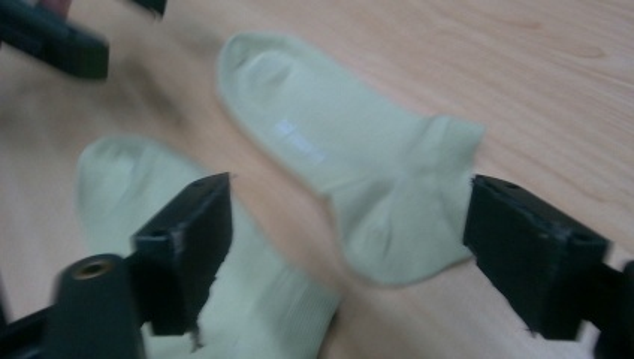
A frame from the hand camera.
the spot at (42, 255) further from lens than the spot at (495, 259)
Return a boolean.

true

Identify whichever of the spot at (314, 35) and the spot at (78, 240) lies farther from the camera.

the spot at (314, 35)

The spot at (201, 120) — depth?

21.2 cm

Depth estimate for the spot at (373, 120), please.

19.5 cm

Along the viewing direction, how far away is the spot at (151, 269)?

6.5 cm

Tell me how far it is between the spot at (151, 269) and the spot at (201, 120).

16.3 cm

